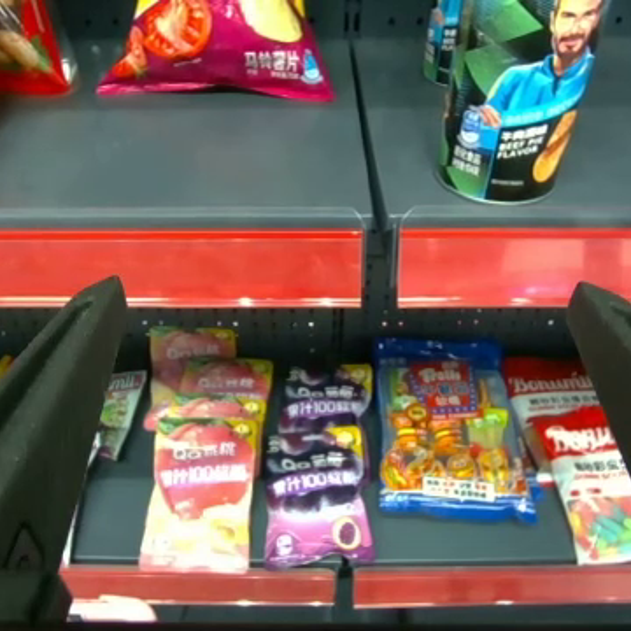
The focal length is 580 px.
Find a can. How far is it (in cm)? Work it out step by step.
Pixel: (524, 58)
Endpoints: (449, 84), (575, 106)
Span in the image = √((575 − 449)² + (106 − 84)²) = 128 px
Actual span ≈ 6.2 cm
Depth = focal length × actual span ÷ span in the image = 580 × 6.2 ÷ 128 = 28.1 cm
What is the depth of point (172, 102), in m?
0.411
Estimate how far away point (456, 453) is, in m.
0.629
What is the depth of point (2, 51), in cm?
41.1
